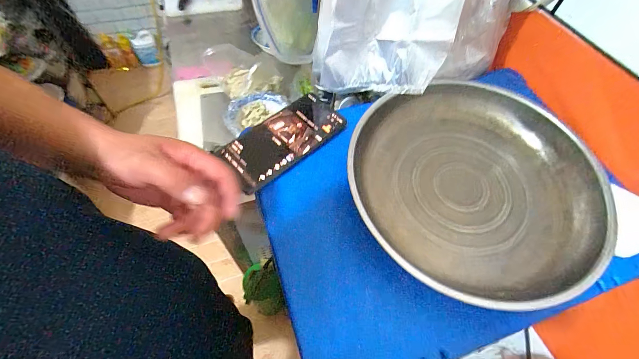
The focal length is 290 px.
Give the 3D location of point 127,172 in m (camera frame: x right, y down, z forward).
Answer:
(-0.157, -0.006, 0.238)

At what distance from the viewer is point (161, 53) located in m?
1.952

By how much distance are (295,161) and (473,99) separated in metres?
0.251

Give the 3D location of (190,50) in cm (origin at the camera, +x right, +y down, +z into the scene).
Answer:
(-48.0, -48.0, 107.5)

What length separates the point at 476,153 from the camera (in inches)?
14.87

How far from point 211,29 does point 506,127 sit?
3.210 ft

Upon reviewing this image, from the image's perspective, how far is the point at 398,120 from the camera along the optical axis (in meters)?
0.370

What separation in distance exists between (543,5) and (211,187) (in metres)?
0.497

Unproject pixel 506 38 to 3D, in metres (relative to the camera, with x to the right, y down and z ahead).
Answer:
(0.303, -0.229, 0.471)

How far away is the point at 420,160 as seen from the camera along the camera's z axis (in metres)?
0.364

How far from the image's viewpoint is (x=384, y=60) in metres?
0.364

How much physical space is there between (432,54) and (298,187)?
0.231 meters

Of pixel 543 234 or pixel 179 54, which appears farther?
pixel 179 54

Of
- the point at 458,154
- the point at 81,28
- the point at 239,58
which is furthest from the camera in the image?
the point at 81,28

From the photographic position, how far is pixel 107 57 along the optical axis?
79.51 inches

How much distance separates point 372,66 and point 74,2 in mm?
2244

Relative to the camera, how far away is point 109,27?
6.025ft

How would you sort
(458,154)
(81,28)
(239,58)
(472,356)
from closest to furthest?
(458,154) → (472,356) → (239,58) → (81,28)

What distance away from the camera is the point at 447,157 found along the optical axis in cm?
37.2

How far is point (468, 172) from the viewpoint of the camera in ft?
1.201

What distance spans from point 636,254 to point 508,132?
186 mm

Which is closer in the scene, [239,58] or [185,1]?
[239,58]

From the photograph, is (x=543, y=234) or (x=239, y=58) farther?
(x=239, y=58)
